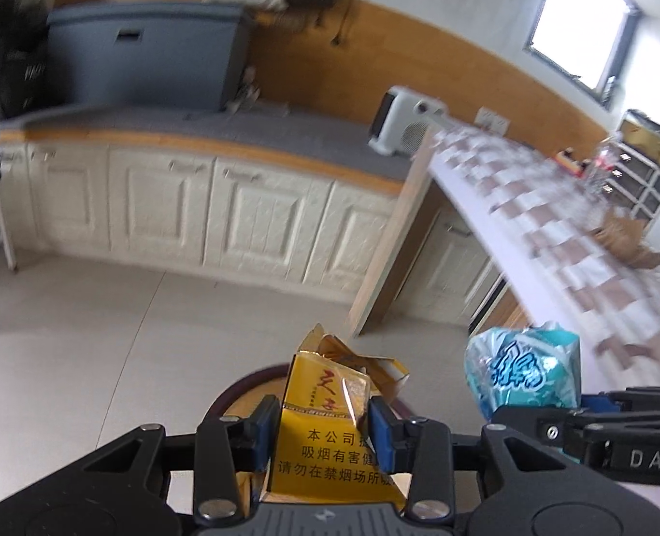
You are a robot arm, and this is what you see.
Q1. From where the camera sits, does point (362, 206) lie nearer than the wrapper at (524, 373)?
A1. no

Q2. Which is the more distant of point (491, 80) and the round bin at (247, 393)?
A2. point (491, 80)

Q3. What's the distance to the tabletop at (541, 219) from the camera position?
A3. 38.4 centimeters

